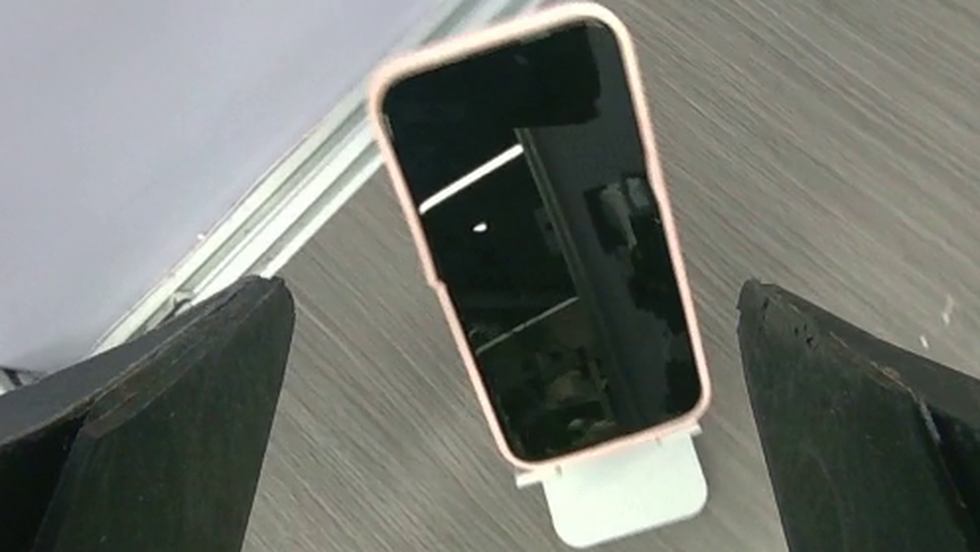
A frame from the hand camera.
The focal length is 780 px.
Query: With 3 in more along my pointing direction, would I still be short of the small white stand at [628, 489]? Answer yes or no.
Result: no
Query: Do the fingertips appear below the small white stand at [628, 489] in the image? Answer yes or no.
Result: no
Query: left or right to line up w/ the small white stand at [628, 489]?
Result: right
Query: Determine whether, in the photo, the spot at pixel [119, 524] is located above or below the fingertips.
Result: below
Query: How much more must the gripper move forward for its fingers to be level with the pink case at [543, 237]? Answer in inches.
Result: approx. 2.3 in
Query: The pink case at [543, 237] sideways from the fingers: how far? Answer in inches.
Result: right: 0.3 in
